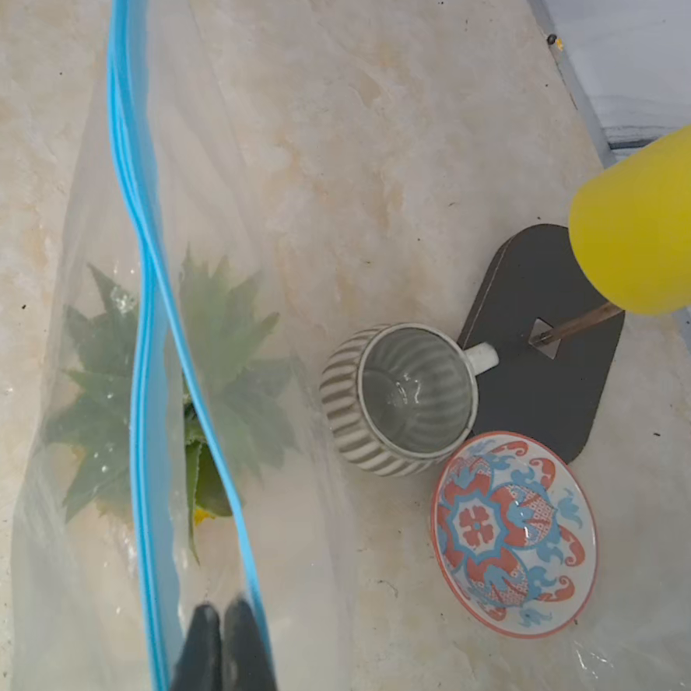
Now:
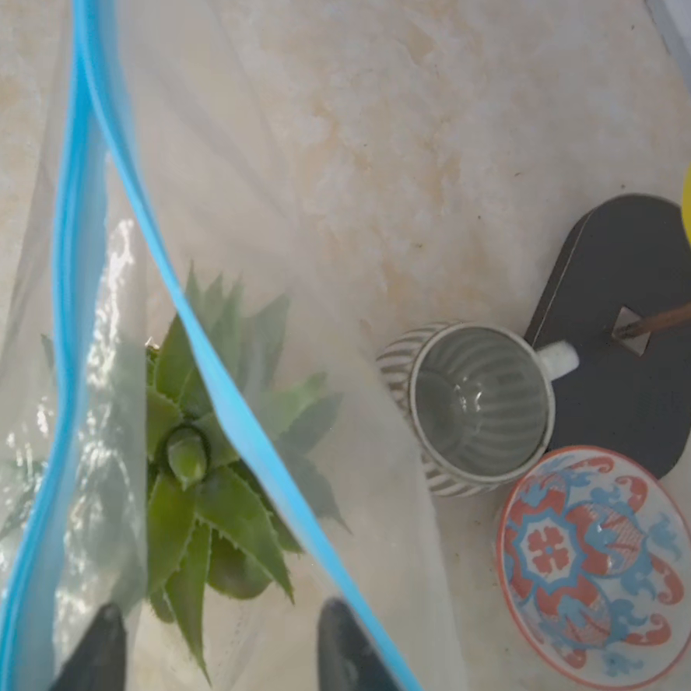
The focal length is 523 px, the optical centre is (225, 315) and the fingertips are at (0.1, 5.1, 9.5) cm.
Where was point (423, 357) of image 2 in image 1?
[369, 352]
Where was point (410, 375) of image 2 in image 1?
[358, 367]
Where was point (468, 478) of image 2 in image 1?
[406, 455]
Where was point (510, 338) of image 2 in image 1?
[441, 338]
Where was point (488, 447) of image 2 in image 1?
[424, 436]
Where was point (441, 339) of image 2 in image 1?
[384, 337]
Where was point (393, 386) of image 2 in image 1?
[343, 376]
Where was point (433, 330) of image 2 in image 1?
[378, 329]
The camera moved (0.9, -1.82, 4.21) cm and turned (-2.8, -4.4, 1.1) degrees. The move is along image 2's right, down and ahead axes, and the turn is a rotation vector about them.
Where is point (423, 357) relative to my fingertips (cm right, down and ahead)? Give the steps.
In image 1: (369, 352)
Lens distortion: small
With the camera's turn undone = (369, 352) rotated by (2.8, 4.4, -1.1) degrees = (413, 324)
Shift in y = 324 - 357 = -33 px
Pixels from centre = 324 - 315 = 9 px
Depth = (focal length · move down - pixels from centre · move ahead) / shift = (523 · (-1.82) - 9 · 4.21) / (-33) = (-951.86 - 37.89) / (-33) = -989.75 / (-33) = 30.0 cm
Right of the camera ≈ 11.4 cm
Down from the camera ≈ 2.2 cm
From the fingertips = (right, down, depth) - fingertips = (11.4, 2.2, 30.0) - (0.1, 5.1, 9.5) = (11.3, -2.9, 20.5) cm
Between the fingers? no
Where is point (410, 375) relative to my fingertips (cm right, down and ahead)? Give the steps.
In image 1: (358, 367)
Lens distortion: small
With the camera's turn undone = (358, 367) rotated by (2.8, 4.4, -1.1) degrees = (402, 339)
Shift in y = 339 - 375 = -36 px
Pixels from centre = 339 - 315 = 24 px
Depth = (focal length · move down - pixels from centre · move ahead) / shift = (523 · (-1.82) - 24 · 4.21) / (-36) = (-951.86 - 101.04) / (-36) = -1052.9 / (-36) = 29.2 cm
Right of the camera ≈ 10.3 cm
Down from the camera ≈ 3.1 cm
From the fingertips = (right, down, depth) - fingertips = (10.3, 3.1, 29.2) - (0.1, 5.1, 9.5) = (10.2, -2.0, 19.7) cm
Between the fingers? no
